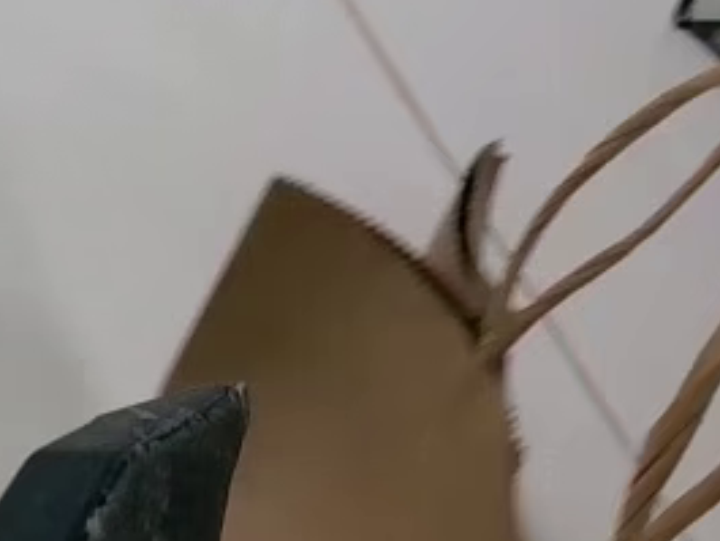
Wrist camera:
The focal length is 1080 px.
1. Give me the range from the camera to the spot at pixel (142, 523). (Unit: centimetres) Number only.
7.9
2. How far is the spot at pixel (368, 134) from the spot at pixel (273, 4)? (Unit: centimetres) Number only.
11.0
3. From where this photo was taken, how far away is the spot at pixel (368, 134)? (Unit: centimetres) Number only.
47.3
